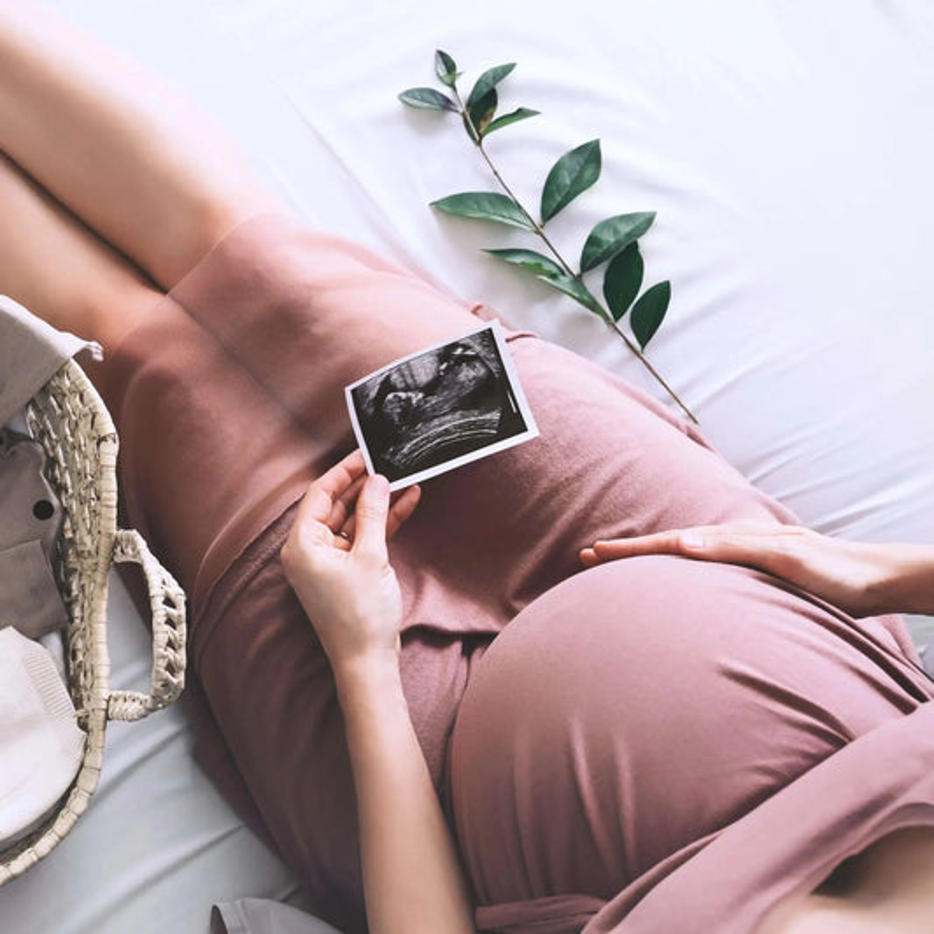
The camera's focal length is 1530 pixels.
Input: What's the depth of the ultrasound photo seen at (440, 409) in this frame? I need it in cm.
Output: Somewhere near 91.1 cm.
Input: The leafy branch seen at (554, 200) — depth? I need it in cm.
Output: 111.2 cm.
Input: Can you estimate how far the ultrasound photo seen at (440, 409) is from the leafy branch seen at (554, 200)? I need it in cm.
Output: About 26.9 cm, straight-line.
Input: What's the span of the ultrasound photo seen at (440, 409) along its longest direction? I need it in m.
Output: Looks like 0.101 m.
